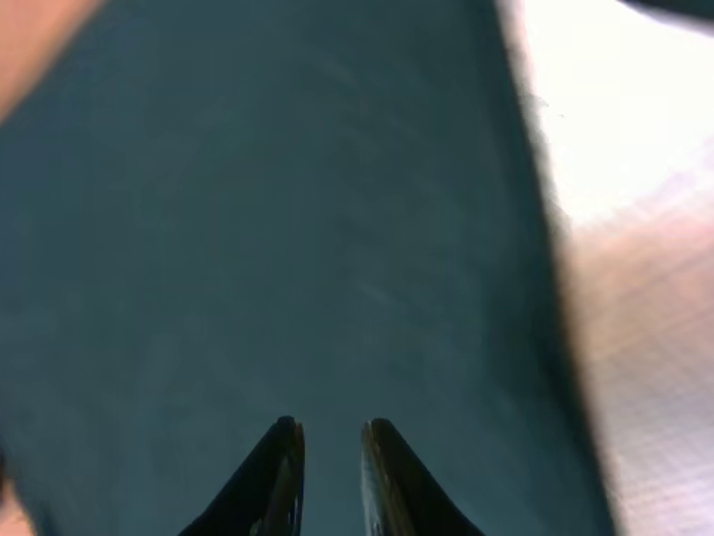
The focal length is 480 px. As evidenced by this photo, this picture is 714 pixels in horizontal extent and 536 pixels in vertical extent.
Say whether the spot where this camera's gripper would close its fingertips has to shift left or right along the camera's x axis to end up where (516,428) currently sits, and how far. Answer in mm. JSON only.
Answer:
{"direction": "right", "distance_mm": 56}

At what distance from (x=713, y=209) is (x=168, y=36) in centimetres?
21.1

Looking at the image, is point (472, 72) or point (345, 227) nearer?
point (472, 72)

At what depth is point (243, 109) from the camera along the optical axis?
193 millimetres

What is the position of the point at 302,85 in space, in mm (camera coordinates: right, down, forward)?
(-20, -66, 174)

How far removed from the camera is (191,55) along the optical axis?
0.204 meters

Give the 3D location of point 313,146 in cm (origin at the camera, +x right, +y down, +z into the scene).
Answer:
(-1.6, -4.5, 17.8)

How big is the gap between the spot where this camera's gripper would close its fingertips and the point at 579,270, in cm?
8.5

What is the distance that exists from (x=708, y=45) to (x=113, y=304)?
308 millimetres

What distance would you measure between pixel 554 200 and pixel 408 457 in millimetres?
90

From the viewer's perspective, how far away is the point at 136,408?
1.031ft

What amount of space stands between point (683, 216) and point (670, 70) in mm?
34

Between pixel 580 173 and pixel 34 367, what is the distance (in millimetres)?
459

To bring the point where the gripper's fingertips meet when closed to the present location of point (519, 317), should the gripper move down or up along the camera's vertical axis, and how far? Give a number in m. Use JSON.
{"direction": "up", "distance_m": 0.019}

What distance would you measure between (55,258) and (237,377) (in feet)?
0.635

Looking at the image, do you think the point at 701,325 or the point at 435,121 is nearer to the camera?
the point at 701,325

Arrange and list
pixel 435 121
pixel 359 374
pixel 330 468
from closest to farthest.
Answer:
pixel 435 121 < pixel 359 374 < pixel 330 468

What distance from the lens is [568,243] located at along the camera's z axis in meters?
0.136

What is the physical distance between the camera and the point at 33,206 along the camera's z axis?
335 millimetres

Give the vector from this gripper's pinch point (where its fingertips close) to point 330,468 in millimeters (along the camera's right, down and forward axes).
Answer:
(-6, 53, 117)

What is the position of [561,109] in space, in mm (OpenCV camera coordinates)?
(53, -41, 129)

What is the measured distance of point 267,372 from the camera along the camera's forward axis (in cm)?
22.4

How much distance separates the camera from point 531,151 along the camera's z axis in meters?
0.135

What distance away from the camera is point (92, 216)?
0.288 meters

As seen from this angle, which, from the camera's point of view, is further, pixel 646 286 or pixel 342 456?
pixel 342 456

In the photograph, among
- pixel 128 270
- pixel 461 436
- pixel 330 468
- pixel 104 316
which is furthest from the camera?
pixel 104 316

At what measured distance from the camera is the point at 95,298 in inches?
12.26
